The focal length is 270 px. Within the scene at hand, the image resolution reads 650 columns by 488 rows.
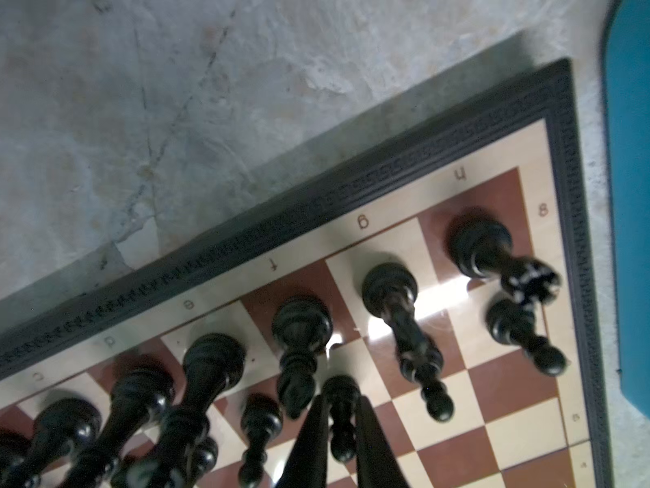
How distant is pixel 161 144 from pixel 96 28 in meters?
0.031

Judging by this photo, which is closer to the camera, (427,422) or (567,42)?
(567,42)

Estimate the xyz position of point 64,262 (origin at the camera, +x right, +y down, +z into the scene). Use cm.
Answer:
(-9.4, 0.6, 10.5)

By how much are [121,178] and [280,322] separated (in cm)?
7.0

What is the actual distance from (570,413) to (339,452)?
10.4 cm

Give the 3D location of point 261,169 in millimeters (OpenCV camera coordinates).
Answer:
(-21, -23, 95)

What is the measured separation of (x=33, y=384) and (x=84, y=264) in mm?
43

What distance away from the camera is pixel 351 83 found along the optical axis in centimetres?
8.6

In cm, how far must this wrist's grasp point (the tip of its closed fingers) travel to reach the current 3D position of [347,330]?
2.5

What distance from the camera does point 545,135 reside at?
7.5cm

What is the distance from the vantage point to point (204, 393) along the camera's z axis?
3.20 inches

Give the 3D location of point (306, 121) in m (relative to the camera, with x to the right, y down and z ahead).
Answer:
(-0.006, -0.037, 0.090)

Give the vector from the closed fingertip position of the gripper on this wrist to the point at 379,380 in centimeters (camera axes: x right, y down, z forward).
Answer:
(1.6, -0.4, 1.0)

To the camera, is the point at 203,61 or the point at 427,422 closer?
the point at 203,61

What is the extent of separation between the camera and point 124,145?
92 millimetres

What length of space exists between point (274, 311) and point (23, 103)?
0.095m

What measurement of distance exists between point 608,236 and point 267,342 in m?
0.136

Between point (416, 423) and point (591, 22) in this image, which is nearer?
point (591, 22)

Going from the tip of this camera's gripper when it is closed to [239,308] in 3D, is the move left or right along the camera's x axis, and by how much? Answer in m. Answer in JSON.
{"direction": "left", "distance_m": 0.033}

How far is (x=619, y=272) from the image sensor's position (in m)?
0.102

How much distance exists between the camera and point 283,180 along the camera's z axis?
0.096m

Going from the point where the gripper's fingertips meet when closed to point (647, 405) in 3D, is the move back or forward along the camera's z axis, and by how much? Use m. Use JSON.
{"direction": "forward", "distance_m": 0.020}

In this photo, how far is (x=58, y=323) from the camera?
9.5 cm

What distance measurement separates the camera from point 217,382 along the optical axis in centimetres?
8.5

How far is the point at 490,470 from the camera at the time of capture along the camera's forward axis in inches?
4.73
